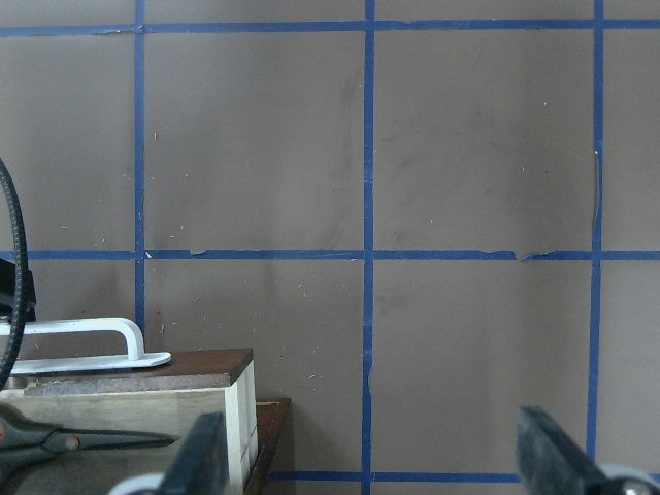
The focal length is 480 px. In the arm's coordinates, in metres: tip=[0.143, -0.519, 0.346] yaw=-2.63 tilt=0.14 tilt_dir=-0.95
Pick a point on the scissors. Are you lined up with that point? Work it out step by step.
Scissors: pixel (28, 442)
Spot straight below the gripper: (352, 313)
Offset right in the image ~ -0.229 m
Offset up in the image ~ -0.066 m
Image right, in the arm's axes = (cos(yaw), sin(yaw)) = (cos(-2.63), sin(-2.63)) = (-0.872, -0.490)
Image up, in the arm's axes = (-sin(yaw), cos(yaw)) = (0.490, -0.872)
Move = offset right * image right + offset up * image up = -0.229 * (-0.872, -0.490) + (-0.066) * (0.490, -0.872) = (0.167, 0.170) m
Target = tip + move = (0.143, -0.519) + (0.167, 0.170) = (0.310, -0.349) m
Length of the move = sqrt(0.167**2 + 0.170**2) = 0.238 m
Lined up (within 0.02 m)? 0.238 >= 0.02, so no
